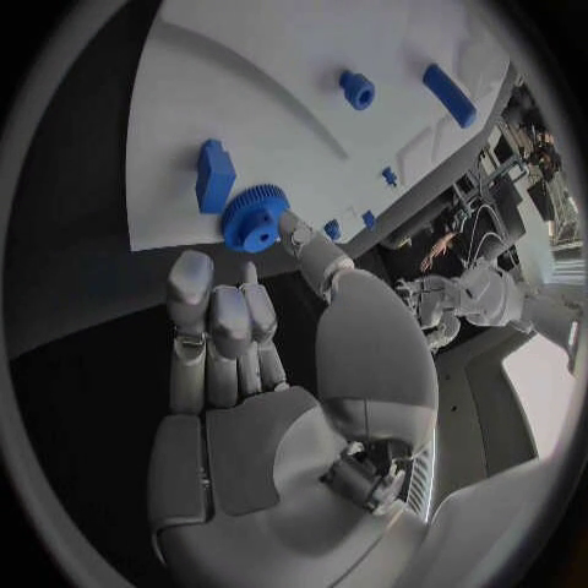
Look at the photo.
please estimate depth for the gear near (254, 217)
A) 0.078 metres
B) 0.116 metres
B

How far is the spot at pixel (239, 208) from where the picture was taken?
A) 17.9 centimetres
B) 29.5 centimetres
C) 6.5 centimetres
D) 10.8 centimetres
D

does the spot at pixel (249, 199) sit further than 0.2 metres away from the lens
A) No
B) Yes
A

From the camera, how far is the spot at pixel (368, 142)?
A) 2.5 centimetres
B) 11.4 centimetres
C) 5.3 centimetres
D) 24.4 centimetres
B

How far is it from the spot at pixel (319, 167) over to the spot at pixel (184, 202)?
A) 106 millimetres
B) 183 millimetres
A

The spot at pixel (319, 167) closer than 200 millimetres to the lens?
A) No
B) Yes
B

